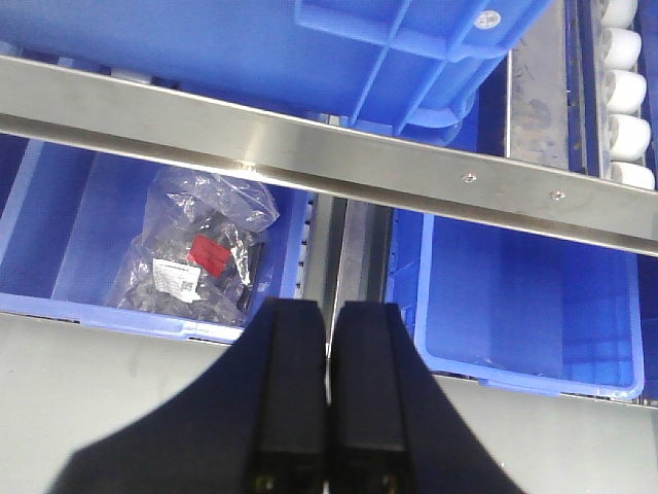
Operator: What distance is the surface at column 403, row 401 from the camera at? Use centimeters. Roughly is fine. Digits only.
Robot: 9
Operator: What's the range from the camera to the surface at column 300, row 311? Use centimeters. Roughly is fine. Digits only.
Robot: 11
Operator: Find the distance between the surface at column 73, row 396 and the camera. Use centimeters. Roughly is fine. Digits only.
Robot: 88
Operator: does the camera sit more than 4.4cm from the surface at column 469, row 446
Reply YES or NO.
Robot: YES.
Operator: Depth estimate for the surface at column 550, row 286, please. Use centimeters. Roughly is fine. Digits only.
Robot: 86
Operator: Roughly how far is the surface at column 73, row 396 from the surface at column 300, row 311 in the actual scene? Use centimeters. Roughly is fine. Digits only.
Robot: 92
